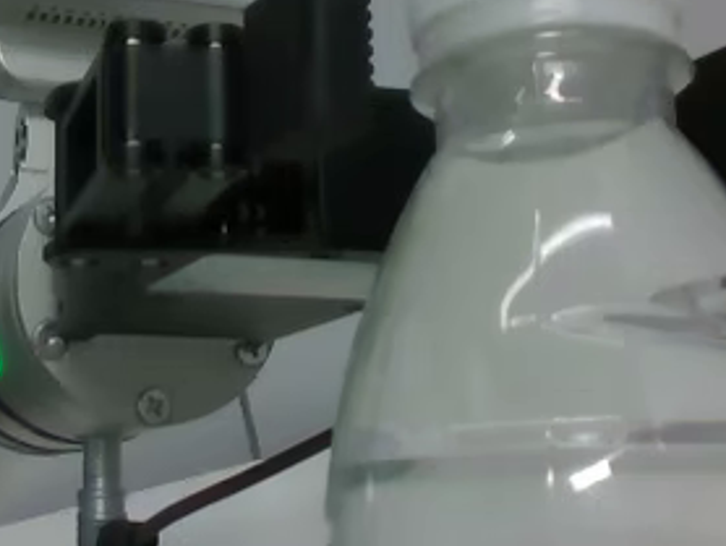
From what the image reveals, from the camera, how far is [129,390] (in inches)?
13.31

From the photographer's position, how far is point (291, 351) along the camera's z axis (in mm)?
806

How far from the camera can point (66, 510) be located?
30.49 inches

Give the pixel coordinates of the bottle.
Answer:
(578, 406)

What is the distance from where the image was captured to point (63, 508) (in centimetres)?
78.1
